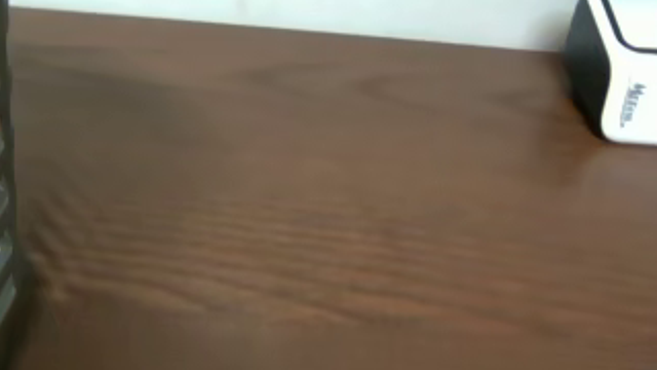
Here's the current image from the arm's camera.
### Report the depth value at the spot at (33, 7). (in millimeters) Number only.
589

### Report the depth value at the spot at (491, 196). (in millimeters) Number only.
421

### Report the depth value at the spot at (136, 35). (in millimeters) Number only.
558

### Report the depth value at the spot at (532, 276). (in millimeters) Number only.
365

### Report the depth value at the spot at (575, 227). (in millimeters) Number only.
404

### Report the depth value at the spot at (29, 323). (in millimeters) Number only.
302

